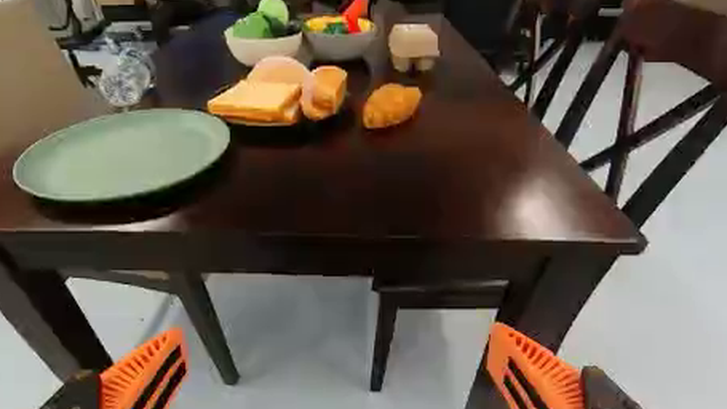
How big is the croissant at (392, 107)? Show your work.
Real span ≈ 6.9 cm
Opposite edges: (392, 83), (392, 127)
Span in pixels = 127 − 83 = 44 px
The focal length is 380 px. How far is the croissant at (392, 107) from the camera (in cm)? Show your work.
Distance from the camera = focal length × real span ÷ span in pixels = 380 × 6.9 ÷ 44 = 59.6 cm
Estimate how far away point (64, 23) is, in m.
2.392
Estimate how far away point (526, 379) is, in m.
0.145
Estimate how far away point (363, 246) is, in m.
0.380
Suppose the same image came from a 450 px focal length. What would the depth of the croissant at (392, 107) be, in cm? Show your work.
Distance from the camera = focal length × real span ÷ span in pixels = 450 × 6.9 ÷ 44 = 70.6 cm
